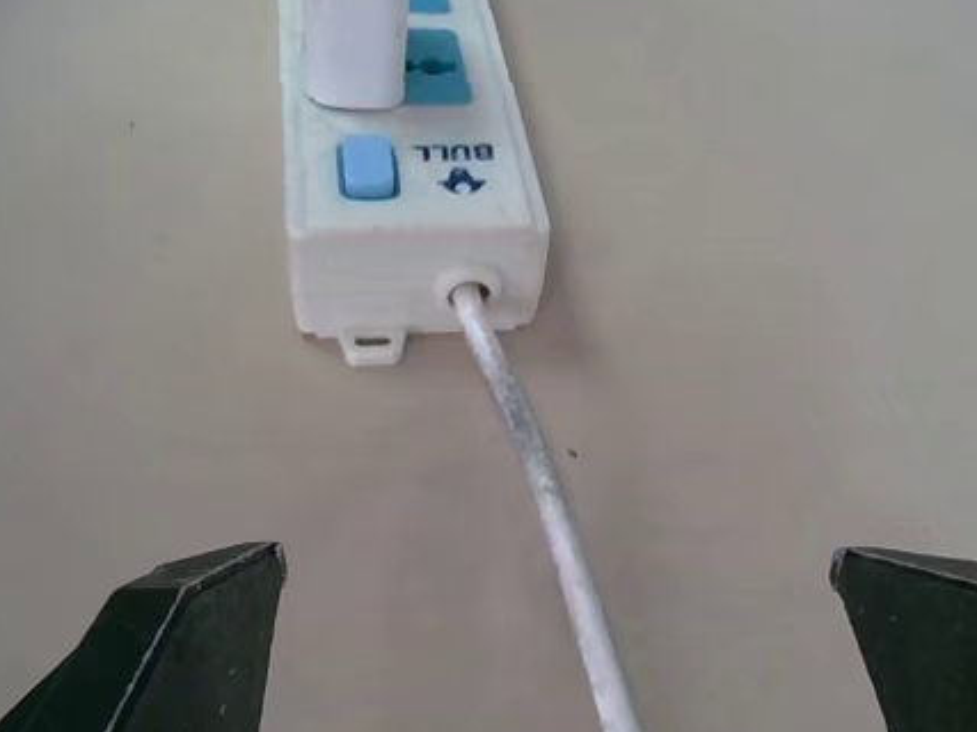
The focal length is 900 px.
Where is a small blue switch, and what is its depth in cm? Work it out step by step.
Position in the image: (364, 168)
Endpoints: (337, 169), (396, 165)
Size in the image = sqrt((396 - 337)**2 + (169 - 165)**2) = 59 px
Actual size ~ 1.2 cm
Depth = focal length * actual size / size in the image = 900 * 1.2 / 59 = 18.3 cm
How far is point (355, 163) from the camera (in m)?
0.186
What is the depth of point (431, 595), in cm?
17.3
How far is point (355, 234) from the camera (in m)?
0.181
